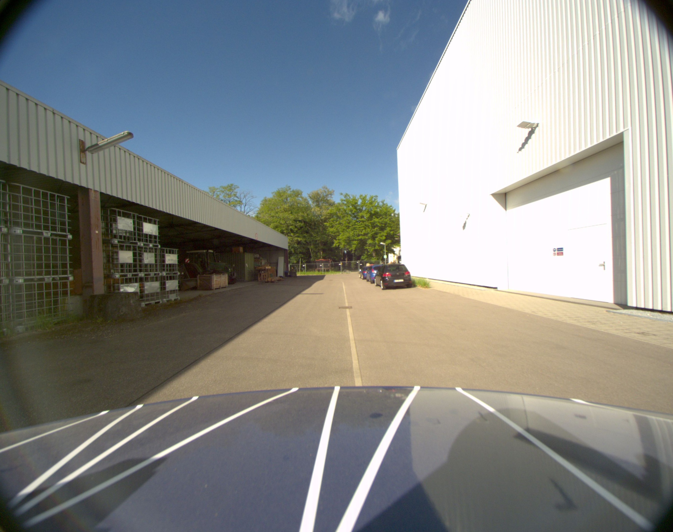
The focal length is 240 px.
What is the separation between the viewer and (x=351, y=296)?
42.3 feet

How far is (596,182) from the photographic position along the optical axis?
691cm

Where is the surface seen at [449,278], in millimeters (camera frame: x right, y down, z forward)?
(7191, 650, 15270)

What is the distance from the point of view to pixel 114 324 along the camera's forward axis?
22.0 feet

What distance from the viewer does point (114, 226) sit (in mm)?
7704

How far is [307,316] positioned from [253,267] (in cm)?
1883

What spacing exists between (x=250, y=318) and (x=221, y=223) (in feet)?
31.2

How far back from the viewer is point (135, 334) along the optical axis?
6.01m

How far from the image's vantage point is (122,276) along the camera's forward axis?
29.0ft

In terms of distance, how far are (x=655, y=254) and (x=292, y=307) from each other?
393 inches

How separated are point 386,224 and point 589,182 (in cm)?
3874

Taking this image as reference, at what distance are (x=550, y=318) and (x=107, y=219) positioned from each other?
13.3 meters

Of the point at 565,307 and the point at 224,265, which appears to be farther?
the point at 224,265

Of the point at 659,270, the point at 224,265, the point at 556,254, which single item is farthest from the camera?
the point at 224,265

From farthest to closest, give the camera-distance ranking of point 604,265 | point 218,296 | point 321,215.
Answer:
point 321,215 > point 218,296 > point 604,265

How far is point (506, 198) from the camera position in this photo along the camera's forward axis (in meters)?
10.7

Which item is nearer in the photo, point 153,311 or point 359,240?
point 153,311

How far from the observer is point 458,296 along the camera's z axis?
10470 mm

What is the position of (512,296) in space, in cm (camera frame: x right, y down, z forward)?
(702, 113, 949)

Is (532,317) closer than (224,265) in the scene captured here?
Yes

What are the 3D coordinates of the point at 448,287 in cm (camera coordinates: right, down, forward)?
(653, 109, 1394)

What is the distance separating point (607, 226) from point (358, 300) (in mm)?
8547

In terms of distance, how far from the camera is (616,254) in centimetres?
648
